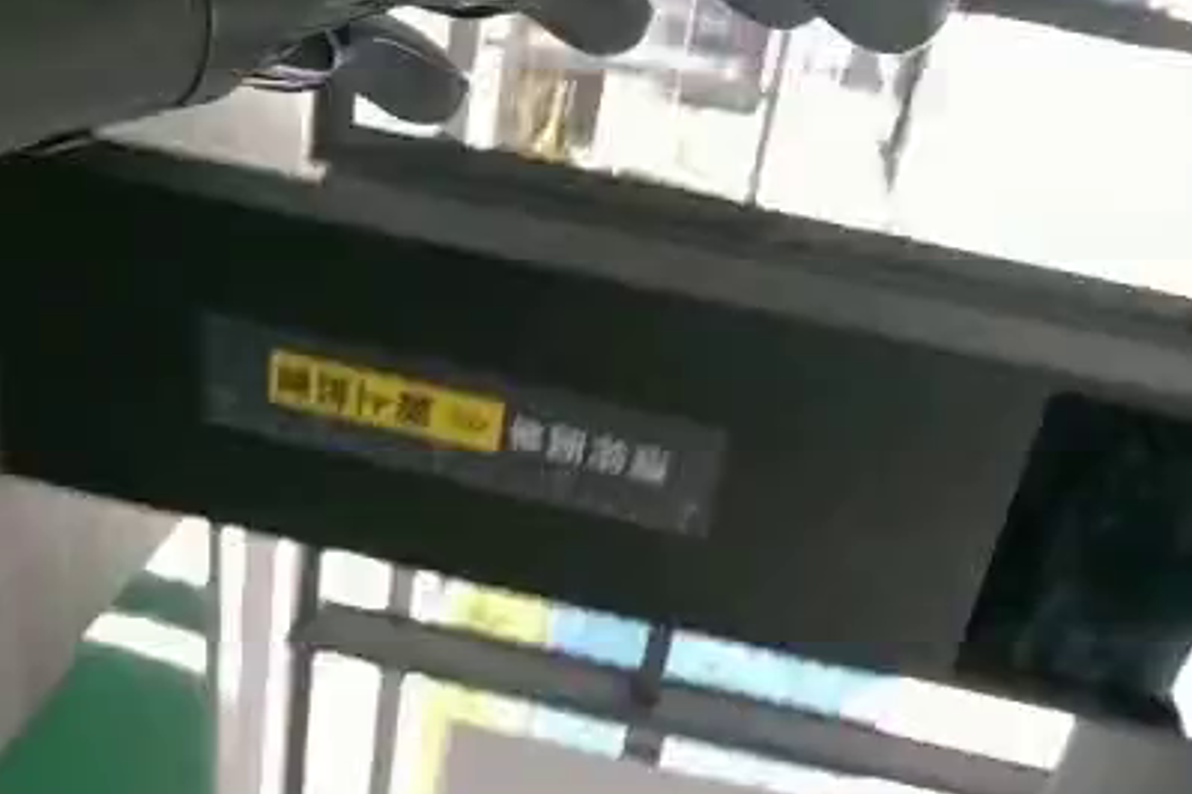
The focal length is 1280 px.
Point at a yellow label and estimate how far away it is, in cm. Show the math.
Position in the image: (321, 386)
Endpoints: (271, 376), (504, 430)
Span in pixels = √((504 - 271)² + (430 - 376)²) = 239 px
Actual span ≈ 9.6 cm
Distance from the camera = focal length × actual span / span in pixels = 1280 × 9.6 / 239 = 51.4 cm
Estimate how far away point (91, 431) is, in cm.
53.7
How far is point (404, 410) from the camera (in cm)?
50.3
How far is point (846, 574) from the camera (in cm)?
49.8
